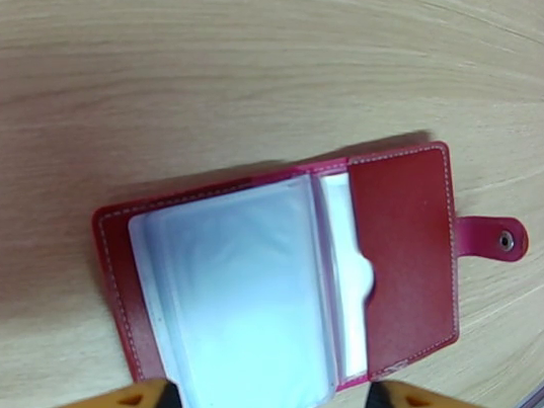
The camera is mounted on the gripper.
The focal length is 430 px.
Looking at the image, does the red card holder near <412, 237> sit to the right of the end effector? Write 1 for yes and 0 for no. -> 1
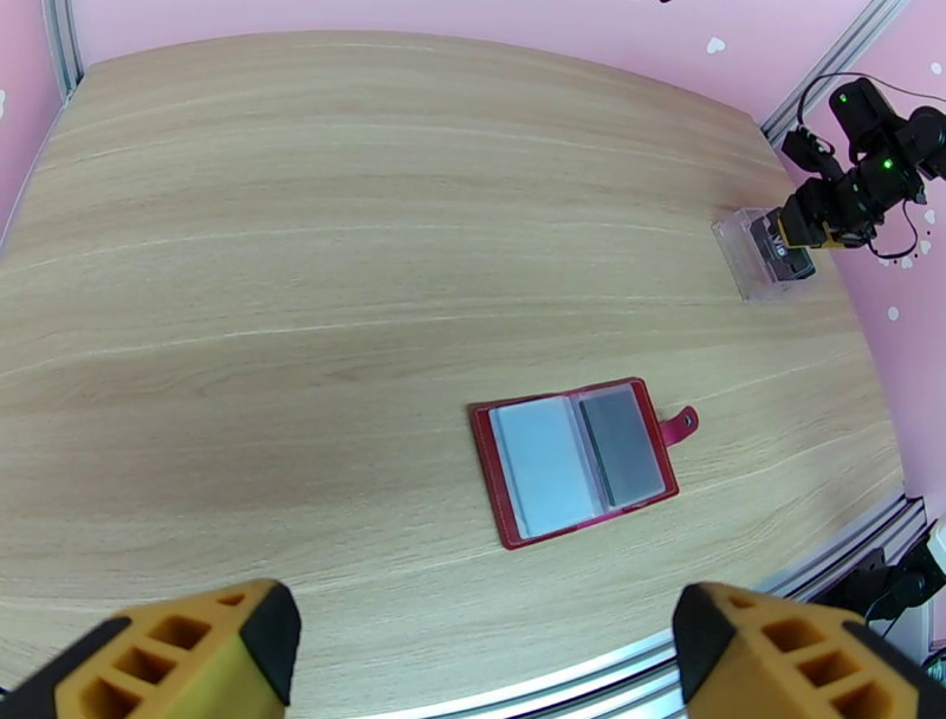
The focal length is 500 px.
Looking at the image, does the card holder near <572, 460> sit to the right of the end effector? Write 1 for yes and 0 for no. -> 1
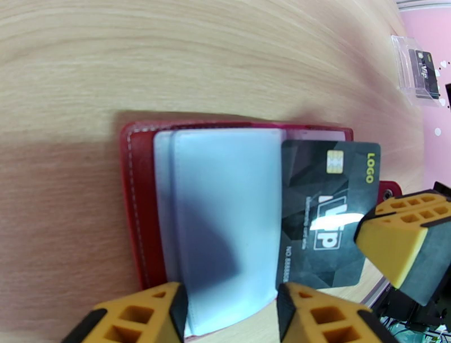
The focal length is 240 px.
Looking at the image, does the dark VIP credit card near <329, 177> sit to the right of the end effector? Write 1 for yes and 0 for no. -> 1
